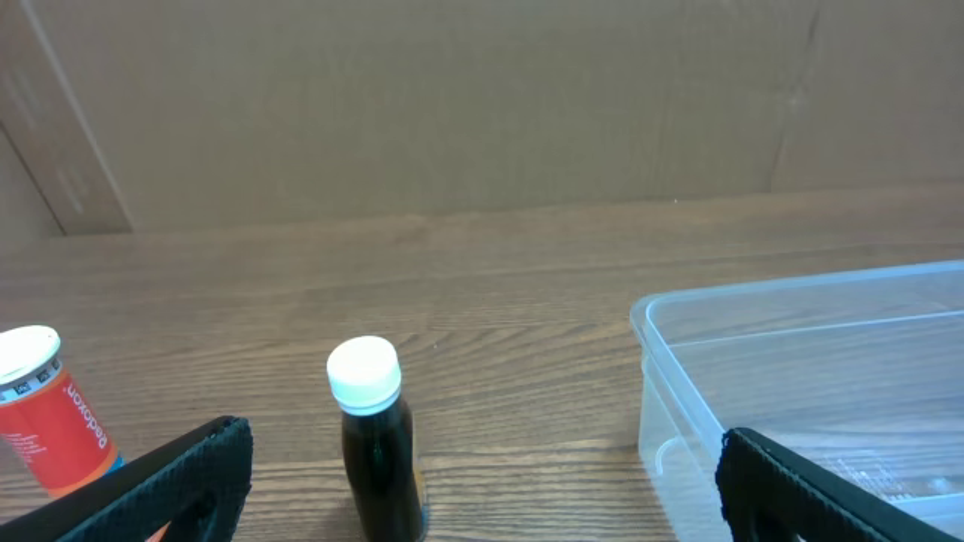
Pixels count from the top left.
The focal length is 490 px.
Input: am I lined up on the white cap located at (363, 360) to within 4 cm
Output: no
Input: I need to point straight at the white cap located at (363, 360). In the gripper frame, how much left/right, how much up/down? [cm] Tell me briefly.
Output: Move the gripper 4.9 cm left and 4.9 cm down.
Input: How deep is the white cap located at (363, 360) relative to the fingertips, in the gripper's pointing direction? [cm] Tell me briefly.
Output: The white cap located at (363, 360) is 9.3 cm ahead.
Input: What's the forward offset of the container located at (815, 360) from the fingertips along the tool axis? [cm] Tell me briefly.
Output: 16.4 cm.
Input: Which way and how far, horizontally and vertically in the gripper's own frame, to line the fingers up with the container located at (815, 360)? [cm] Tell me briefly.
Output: You'd move 19.6 cm right and 10.0 cm down.
